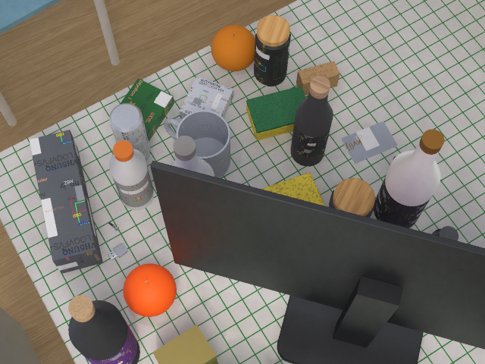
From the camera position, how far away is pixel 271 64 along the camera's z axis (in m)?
1.34

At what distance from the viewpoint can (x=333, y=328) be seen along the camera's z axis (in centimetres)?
122.9

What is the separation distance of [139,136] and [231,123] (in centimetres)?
19.4

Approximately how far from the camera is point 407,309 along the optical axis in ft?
3.48

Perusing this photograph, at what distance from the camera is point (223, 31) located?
137.5cm

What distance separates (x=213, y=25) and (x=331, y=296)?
5.332 feet

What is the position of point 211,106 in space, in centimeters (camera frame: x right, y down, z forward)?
(-5.4, -13.4, 136.6)

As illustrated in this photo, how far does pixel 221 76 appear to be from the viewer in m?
1.42

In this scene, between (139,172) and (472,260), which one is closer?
(472,260)

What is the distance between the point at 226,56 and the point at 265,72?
74 millimetres

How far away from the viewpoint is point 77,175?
4.147ft

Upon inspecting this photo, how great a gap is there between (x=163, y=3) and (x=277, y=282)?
168.5 cm

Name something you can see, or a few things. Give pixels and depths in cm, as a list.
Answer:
- box (207,98): 137.3 cm
- card (369,142): 136.9 cm

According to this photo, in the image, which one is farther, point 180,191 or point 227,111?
point 227,111

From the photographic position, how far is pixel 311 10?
4.854 feet

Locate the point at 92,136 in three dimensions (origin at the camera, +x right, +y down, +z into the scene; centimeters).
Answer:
(-26.8, -8.2, 137.2)

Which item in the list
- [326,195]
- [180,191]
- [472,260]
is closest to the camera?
[472,260]

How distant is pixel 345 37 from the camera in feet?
4.78
